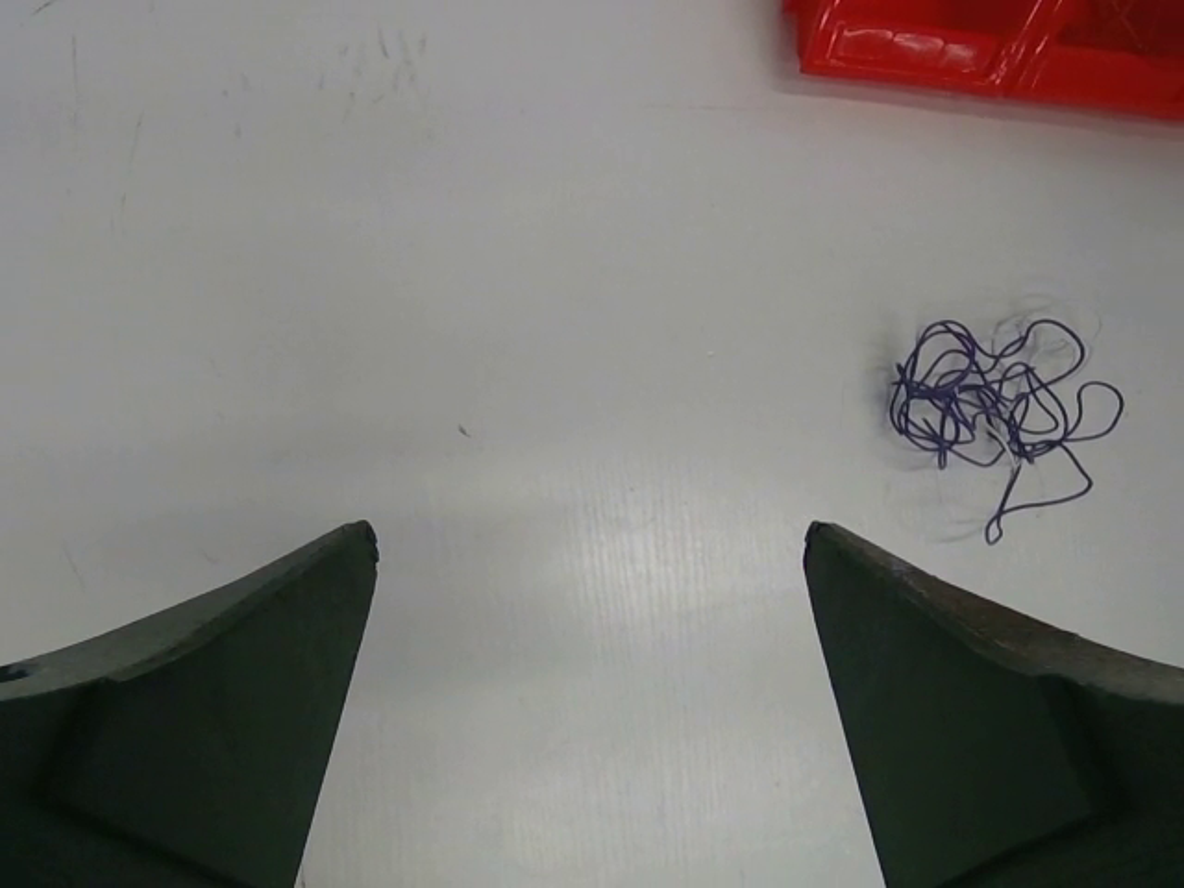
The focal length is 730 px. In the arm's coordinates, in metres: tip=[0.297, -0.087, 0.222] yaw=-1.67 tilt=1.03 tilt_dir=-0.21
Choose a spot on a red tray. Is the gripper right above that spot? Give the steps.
Red tray: at (1099, 54)
Going straight down, the gripper lands at: (521, 547)
Offset right in the picture ≈ 0.304 m
Offset up in the picture ≈ 0.260 m
Picture right, in the arm's axes = (cos(yaw), sin(yaw)) = (cos(-1.67), sin(-1.67)) = (-0.099, -0.995)
Picture up, in the arm's axes = (-sin(yaw), cos(yaw)) = (0.995, -0.099)
Move = offset right × picture right + offset up × picture up = 0.304 × (-0.099, -0.995) + 0.260 × (0.995, -0.099) = (0.229, -0.328) m
Goal = tip + move = (0.297, -0.087) + (0.229, -0.328) = (0.526, -0.415) m
Distance to move = √(0.229² + (-0.328)²) = 0.400 m
Lined up (within 0.02 m)? 0.400 ≥ 0.02, so no
